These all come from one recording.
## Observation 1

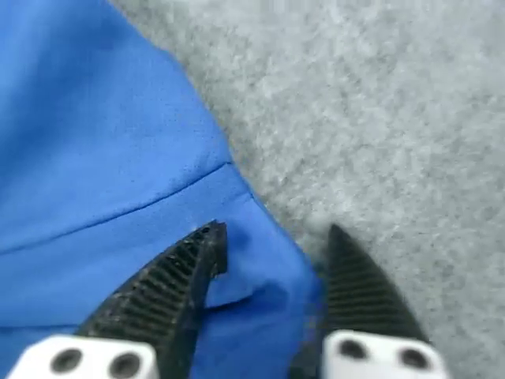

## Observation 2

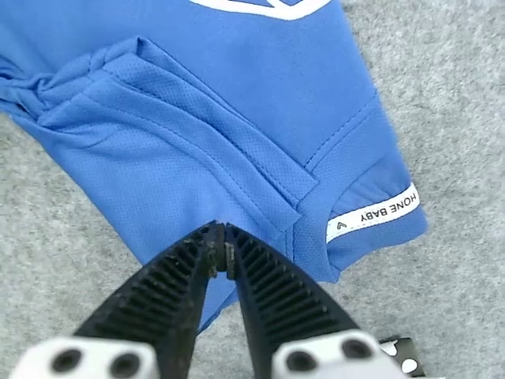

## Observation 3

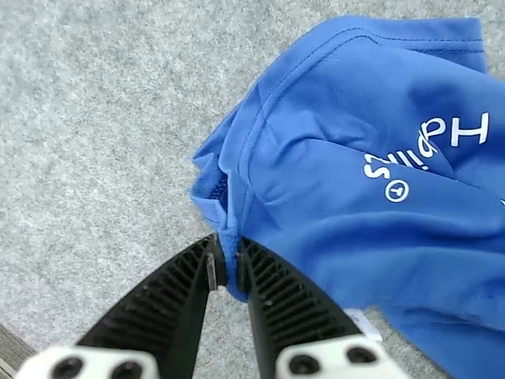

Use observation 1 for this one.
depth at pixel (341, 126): 6in
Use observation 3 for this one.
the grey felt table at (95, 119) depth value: 8in
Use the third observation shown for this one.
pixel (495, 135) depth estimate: 7in
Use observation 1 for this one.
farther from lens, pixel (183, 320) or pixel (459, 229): pixel (459, 229)
